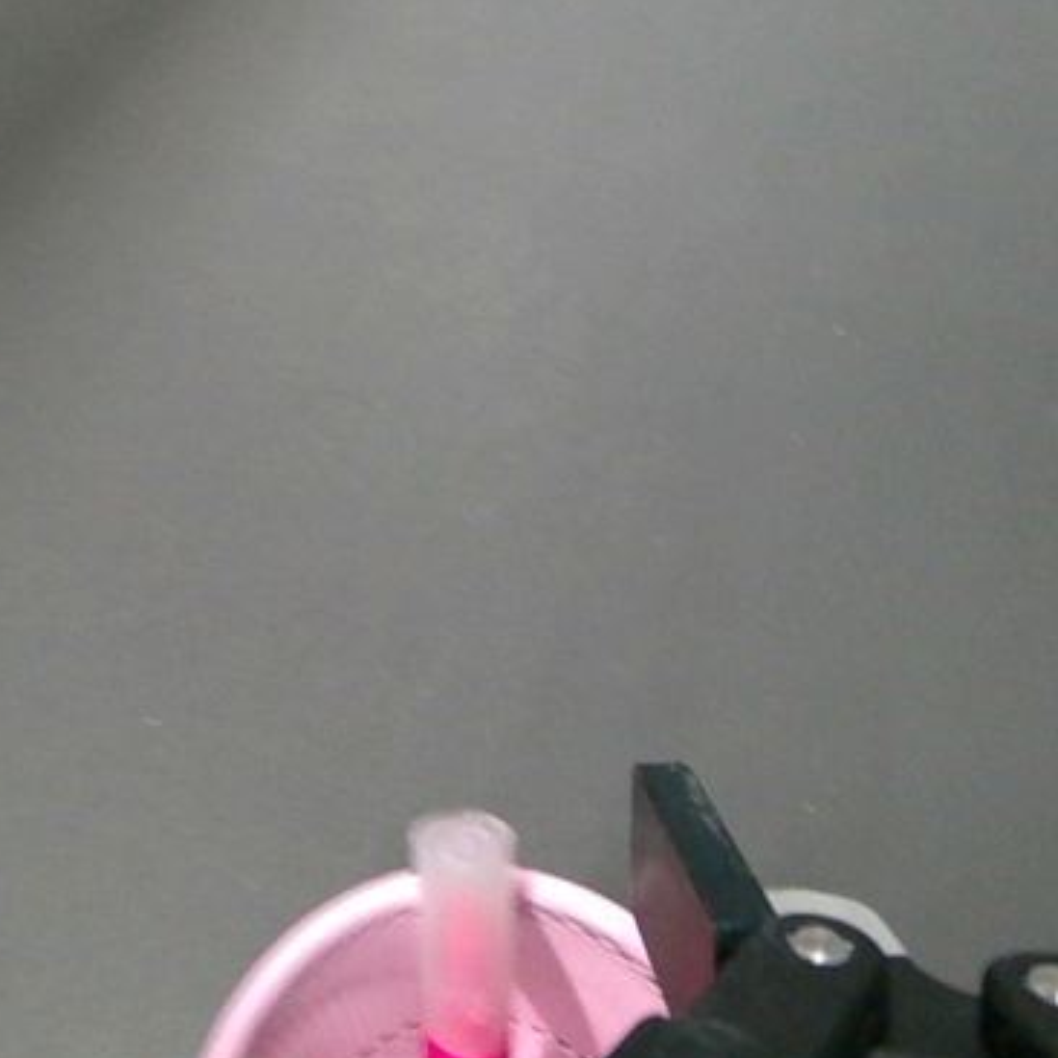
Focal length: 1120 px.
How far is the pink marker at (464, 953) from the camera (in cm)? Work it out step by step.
Actual size ≈ 1.5 cm
Endpoints: (423, 953), (513, 953)
Size in pixels = 513 - 423 = 90 px
Distance from the camera = focal length · actual size / size in pixels = 1120 · 1.5 / 90 = 18.7 cm
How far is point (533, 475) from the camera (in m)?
0.350
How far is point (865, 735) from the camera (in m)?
0.293
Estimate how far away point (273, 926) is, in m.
0.271
